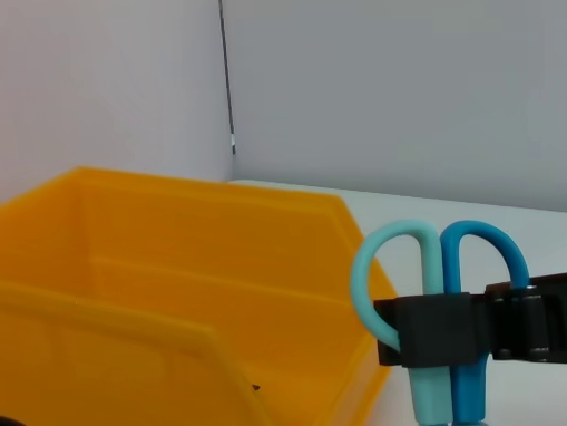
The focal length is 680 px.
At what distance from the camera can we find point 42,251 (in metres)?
0.41

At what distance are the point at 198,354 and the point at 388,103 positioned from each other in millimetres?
447

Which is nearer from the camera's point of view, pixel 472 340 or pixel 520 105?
pixel 472 340

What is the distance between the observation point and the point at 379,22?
0.63 meters

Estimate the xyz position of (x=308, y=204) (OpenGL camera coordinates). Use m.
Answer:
(0.013, 0.005, -0.370)

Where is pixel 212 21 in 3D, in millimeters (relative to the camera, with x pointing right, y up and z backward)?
(-70, 189, -674)

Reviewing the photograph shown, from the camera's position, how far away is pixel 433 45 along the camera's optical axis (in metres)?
0.62

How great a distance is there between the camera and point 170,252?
42.0 centimetres

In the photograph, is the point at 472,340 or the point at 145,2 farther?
the point at 145,2

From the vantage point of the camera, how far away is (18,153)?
1.555 ft

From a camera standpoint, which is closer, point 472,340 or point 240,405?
point 472,340

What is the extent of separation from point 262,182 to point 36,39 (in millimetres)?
319

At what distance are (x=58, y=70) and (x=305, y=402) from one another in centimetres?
29.6

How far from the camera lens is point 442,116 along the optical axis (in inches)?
25.42

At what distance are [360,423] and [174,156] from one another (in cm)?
38.0

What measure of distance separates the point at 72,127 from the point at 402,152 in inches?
12.52

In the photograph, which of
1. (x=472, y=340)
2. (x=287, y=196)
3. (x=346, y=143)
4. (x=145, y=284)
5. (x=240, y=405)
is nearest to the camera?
(x=472, y=340)

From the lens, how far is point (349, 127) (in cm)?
68.4

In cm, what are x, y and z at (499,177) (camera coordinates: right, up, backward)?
(20.6, 3.4, -65.0)

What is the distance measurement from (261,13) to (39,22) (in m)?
0.25

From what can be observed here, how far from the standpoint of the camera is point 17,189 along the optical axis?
18.75 inches

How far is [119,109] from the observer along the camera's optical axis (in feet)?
1.86

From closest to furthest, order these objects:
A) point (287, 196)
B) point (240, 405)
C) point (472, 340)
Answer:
point (472, 340) < point (240, 405) < point (287, 196)
